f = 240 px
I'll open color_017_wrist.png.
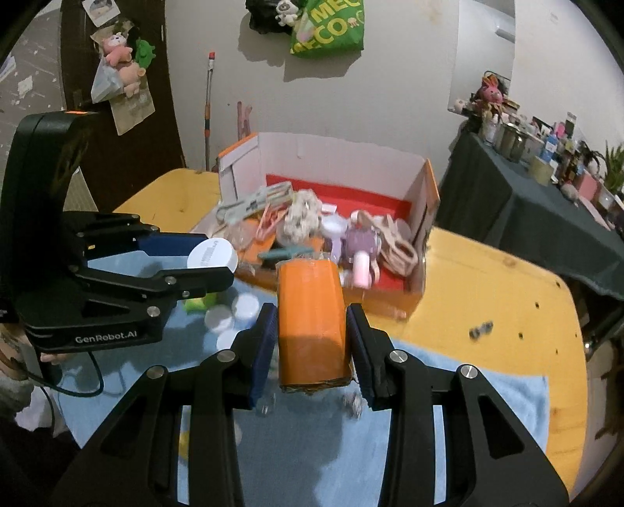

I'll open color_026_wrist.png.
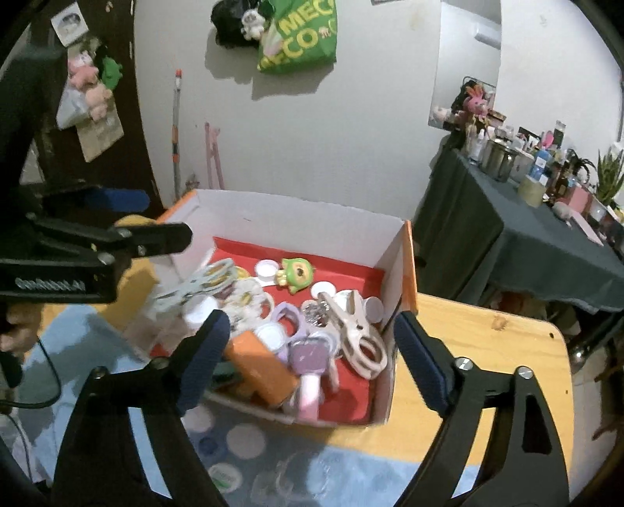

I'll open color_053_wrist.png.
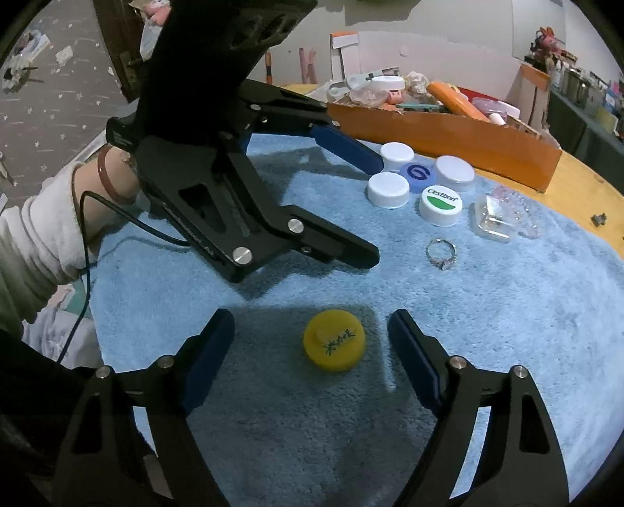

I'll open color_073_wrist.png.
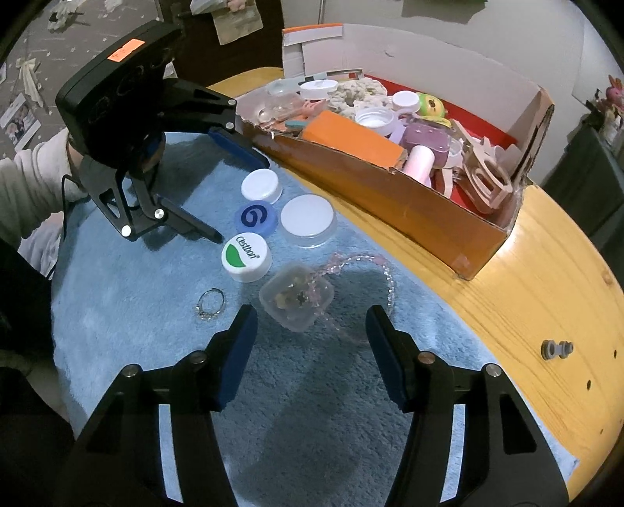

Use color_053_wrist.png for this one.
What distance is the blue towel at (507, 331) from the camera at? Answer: Roughly 94 millimetres
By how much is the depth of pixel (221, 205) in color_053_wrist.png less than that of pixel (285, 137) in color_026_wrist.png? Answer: 1002 millimetres
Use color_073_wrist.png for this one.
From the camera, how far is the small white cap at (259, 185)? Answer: Roughly 178 millimetres
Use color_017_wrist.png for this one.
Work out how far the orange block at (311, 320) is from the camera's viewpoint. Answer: Roughly 106 millimetres
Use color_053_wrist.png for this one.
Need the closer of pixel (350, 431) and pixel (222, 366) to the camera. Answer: Pixel (350, 431)
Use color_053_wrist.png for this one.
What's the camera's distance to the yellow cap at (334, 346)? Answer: Roughly 103 millimetres
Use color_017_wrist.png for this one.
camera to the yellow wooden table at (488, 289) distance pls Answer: Roughly 274 millimetres
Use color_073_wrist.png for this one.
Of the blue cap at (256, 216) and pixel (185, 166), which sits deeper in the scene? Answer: Pixel (185, 166)
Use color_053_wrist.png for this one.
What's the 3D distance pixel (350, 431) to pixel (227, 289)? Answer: Roughly 110 millimetres
